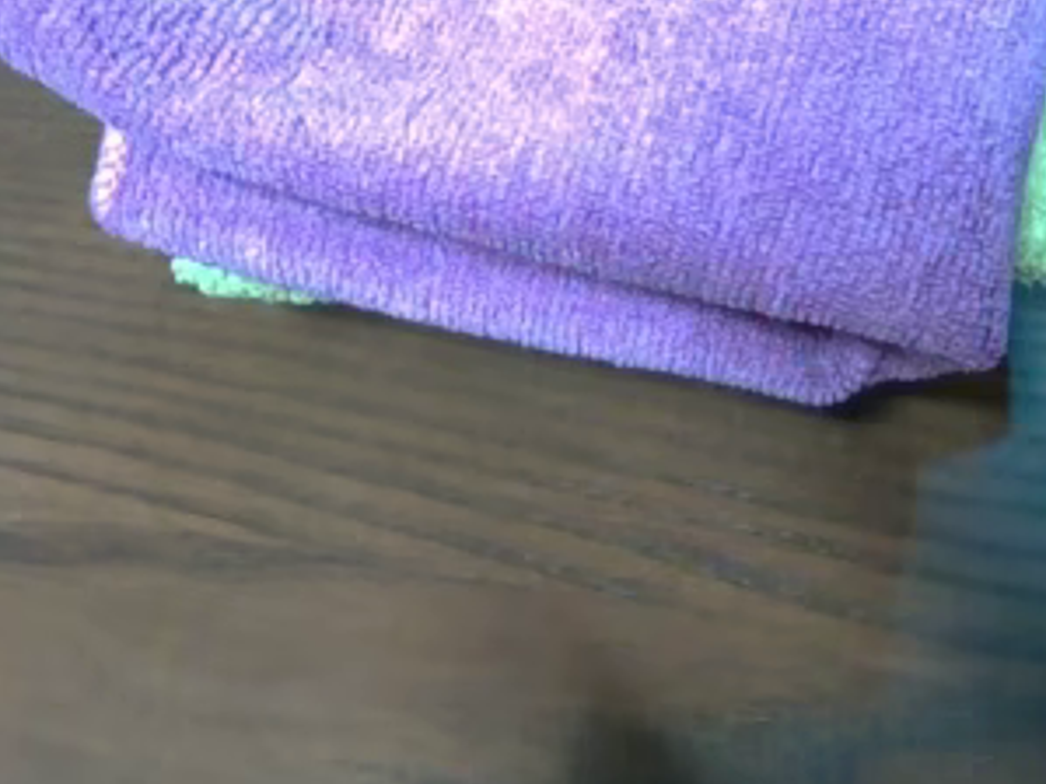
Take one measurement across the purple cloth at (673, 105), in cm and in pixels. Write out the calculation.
Physical size ≈ 13.6 cm
Endpoints: (75, 105), (1040, 105)
Size in the image = 1040 - 75 = 965 px
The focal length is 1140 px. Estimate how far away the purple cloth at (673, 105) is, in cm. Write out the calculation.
Distance = focal length × physical size / size in the image = 1140 × 13.6 / 965 = 16.1 cm
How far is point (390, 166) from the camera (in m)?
0.155
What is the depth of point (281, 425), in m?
0.216
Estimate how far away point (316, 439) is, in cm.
21.4
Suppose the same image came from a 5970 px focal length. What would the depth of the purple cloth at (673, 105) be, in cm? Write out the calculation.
Distance = focal length × physical size / size in the image = 5970 × 13.6 / 965 = 84.1 cm
